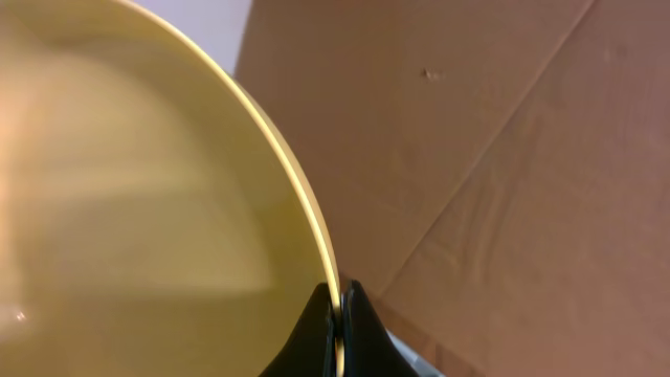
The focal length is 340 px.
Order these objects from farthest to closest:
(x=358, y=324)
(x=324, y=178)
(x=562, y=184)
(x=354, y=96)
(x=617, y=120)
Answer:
(x=324, y=178) > (x=354, y=96) > (x=562, y=184) > (x=617, y=120) > (x=358, y=324)

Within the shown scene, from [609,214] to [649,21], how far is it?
0.211m

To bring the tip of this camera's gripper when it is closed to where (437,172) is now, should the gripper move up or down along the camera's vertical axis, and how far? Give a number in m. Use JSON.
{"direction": "up", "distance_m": 0.056}

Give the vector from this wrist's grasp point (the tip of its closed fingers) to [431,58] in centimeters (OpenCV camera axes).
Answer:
(13.1, -20.3, 34.7)

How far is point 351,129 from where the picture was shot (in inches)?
20.71

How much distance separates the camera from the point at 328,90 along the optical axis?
1.712ft

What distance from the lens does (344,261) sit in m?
0.609

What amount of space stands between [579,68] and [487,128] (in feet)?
0.371

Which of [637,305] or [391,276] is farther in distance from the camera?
[391,276]

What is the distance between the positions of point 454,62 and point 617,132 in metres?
0.199

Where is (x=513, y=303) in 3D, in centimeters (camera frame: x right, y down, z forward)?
(26.8, 17.1, 49.7)

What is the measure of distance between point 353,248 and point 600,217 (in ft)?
1.148

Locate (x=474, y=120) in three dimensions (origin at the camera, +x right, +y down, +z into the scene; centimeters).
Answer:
(18.7, -8.6, 44.3)

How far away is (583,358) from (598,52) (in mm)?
412

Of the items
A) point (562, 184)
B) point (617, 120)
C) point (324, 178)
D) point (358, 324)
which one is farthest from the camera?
point (324, 178)

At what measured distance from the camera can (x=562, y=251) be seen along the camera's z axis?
44.5 centimetres

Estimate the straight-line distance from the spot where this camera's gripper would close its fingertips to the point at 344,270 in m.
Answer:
0.534

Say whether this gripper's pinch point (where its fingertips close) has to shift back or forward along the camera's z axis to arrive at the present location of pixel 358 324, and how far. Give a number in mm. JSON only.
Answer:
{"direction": "back", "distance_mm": 26}

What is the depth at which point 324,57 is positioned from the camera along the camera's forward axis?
19.98 inches

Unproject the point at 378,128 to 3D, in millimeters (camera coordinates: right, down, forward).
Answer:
(69, -87, 505)

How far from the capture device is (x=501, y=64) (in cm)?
40.9

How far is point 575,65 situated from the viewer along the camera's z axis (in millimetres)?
377

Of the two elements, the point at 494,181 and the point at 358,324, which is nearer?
the point at 358,324

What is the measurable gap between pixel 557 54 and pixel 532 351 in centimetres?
42.0

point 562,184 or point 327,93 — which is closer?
point 562,184

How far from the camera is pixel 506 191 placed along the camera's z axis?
0.453m

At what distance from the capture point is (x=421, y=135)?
481 millimetres
